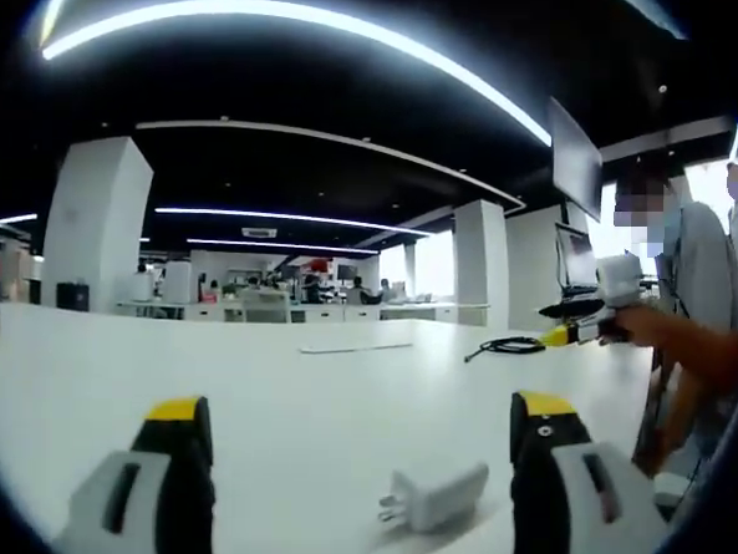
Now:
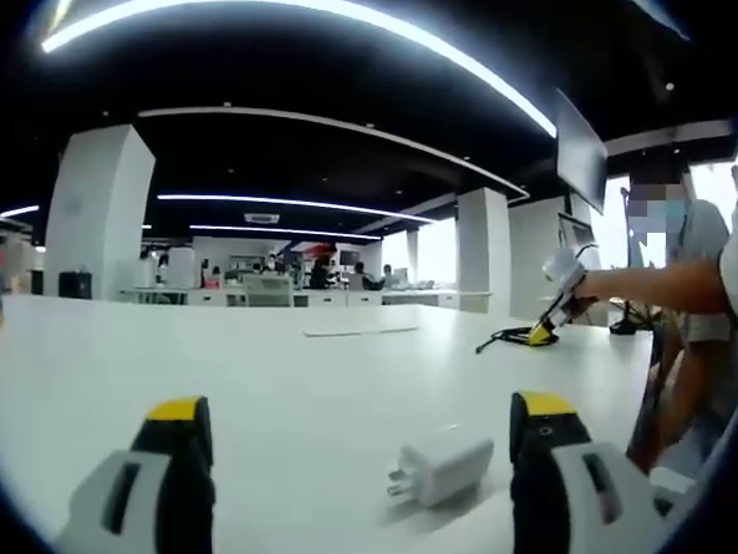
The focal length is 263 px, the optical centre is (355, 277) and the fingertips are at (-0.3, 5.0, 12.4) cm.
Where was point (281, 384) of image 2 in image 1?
[274, 402]
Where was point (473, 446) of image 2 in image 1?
[466, 473]
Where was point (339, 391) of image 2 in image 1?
[332, 410]
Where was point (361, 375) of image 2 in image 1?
[356, 393]
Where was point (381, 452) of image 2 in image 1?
[374, 474]
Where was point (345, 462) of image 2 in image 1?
[336, 484]
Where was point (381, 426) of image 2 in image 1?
[375, 447]
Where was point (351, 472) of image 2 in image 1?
[342, 494]
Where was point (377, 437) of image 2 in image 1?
[370, 458]
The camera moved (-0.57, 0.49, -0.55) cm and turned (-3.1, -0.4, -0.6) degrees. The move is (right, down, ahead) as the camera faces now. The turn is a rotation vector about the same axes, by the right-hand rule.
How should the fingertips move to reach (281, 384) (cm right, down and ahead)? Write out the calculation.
In image 1: (274, 402)
Lens distortion: too large to triangulate
Depth by eye ~ 29.2 cm
Right of the camera ~ -9.0 cm
Down from the camera ~ 13.0 cm
From the fingertips = (right, down, depth) - fingertips = (-9.0, 13.0, 29.2) - (-0.3, 5.0, 12.4) = (-8.7, 8.0, 16.8) cm
Would the fingertips close on that exact spot? no
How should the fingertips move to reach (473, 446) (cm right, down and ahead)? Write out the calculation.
In image 1: (466, 473)
Lens distortion: too large to triangulate
Depth by eye ~ 10.8 cm
Right of the camera ~ 6.3 cm
Down from the camera ~ 9.0 cm
From the fingertips = (right, down, depth) - fingertips = (6.3, 9.0, 10.8) - (-0.3, 5.0, 12.4) = (6.6, 4.0, -1.6) cm
Would the fingertips close on that exact spot? no
